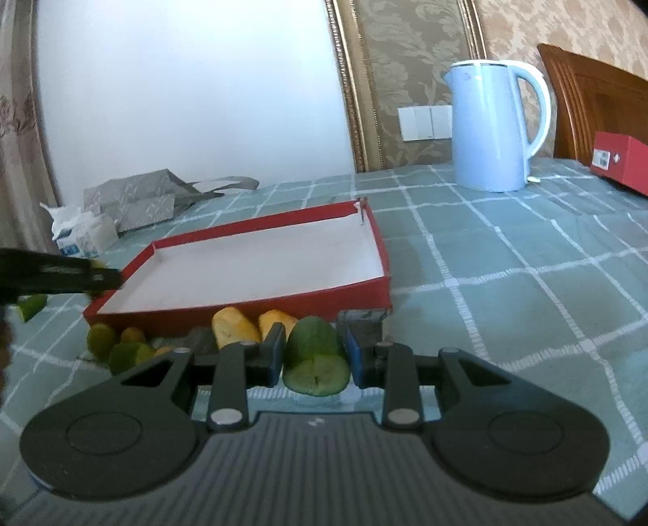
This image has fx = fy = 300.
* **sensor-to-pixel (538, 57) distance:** 57.3 cm
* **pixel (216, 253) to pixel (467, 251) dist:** 31.1 cm
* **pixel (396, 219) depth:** 40.3 cm
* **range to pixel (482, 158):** 43.4 cm
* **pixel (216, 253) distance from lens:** 39.3 cm
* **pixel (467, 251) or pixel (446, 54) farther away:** Pixel (446, 54)
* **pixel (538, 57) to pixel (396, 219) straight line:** 81.7 cm
